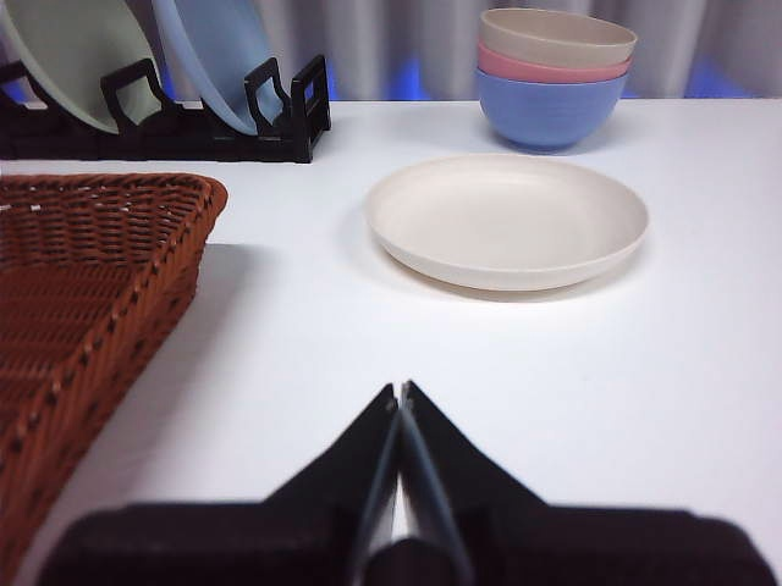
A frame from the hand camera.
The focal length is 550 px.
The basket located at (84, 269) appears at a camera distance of 36.7 cm.
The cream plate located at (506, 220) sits 31.3 cm from the gripper's fingertips.
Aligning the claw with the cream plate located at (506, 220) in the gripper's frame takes 8.2 cm to the right and 3.0 cm down.
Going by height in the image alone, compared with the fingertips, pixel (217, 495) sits lower.
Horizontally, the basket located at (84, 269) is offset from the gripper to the left.
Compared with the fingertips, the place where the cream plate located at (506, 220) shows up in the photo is higher.
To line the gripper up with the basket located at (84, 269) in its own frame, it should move 20.9 cm to the left and 4.7 cm down.
